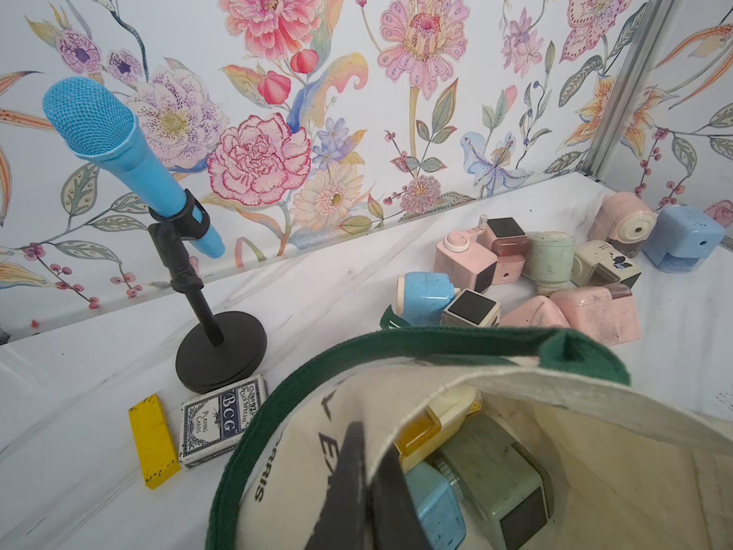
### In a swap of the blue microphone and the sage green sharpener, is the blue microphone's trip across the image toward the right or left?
Right.

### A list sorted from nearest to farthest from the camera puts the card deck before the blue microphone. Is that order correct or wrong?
Wrong.

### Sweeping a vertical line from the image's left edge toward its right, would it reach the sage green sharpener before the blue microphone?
No.

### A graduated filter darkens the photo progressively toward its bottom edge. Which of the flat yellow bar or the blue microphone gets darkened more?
The flat yellow bar.

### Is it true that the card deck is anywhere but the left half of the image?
No.

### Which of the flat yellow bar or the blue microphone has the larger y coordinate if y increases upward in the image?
The blue microphone.

